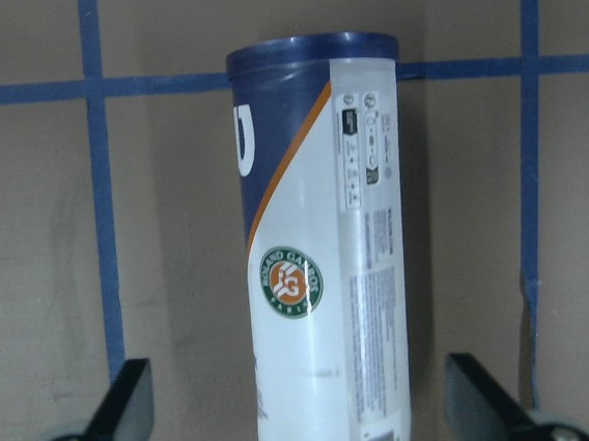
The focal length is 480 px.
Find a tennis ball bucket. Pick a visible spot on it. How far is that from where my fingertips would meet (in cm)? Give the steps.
Where the fingertips would meet: at (295, 367), depth: about 16.0 cm
Tennis ball bucket: at (315, 105), depth: about 18.8 cm
Ahead = object depth - fingertip depth = 18.8 - 16.0 = 2.8 cm
Right of the fingertips: about 1.0 cm
Down from the fingertips: about -9.3 cm
Distance = sqrt(ahead^2 + right^2 + down^2) = sqrt(2.8^2 + 1.0^2 + (-9.3)^2) = 9.8 cm
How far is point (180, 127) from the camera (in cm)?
25.9
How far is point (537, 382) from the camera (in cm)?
28.2
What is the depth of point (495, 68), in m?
0.262
